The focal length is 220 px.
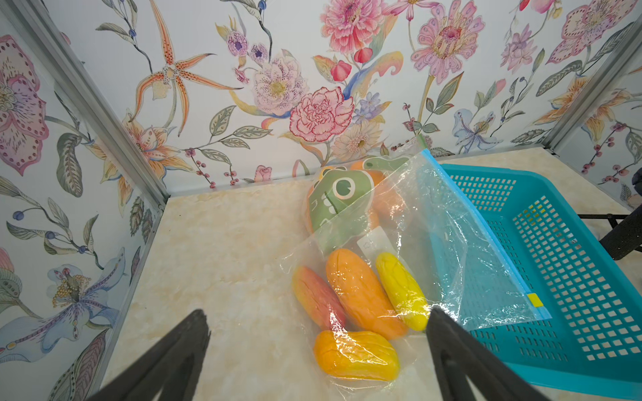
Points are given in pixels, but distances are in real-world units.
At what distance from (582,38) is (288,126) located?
0.721 metres

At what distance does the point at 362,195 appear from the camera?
40.6 centimetres

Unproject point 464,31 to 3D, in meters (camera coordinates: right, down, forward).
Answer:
(0.309, -0.322, 0.472)

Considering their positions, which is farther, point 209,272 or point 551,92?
point 551,92

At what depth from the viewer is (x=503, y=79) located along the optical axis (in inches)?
22.24

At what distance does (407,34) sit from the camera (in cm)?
45.5

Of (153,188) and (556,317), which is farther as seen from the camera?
(153,188)

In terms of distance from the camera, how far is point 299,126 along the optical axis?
0.541 meters

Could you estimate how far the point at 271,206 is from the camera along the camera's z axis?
0.550 m

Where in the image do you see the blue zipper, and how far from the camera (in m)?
(486, 229), 0.320 m

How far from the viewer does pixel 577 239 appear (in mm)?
378

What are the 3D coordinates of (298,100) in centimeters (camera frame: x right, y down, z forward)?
(-4.4, -19.8, 50.0)

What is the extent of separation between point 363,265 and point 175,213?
0.457 meters

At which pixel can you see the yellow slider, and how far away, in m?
(534, 298), 0.264 m

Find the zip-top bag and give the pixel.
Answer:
[452,243]

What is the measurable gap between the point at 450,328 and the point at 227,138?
0.550m

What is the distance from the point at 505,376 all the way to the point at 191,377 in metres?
0.103

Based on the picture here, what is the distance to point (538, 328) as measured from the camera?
14.52 inches

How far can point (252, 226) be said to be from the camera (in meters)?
0.514

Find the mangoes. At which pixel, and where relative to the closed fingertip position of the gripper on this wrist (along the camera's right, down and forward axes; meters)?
(361, 291), offset (0.068, 0.089, 0.253)

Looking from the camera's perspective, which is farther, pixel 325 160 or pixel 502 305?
pixel 325 160
